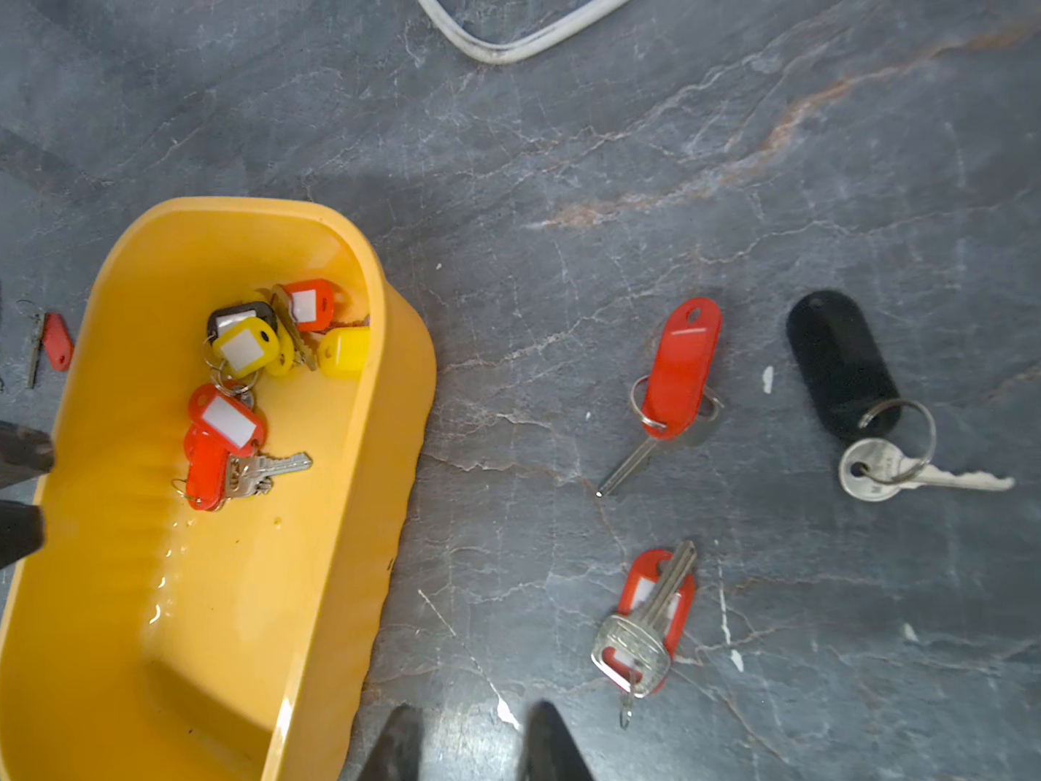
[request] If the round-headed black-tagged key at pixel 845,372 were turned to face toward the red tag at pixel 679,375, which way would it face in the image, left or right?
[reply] Left
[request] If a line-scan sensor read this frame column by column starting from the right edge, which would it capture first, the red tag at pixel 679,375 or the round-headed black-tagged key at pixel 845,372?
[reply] The round-headed black-tagged key
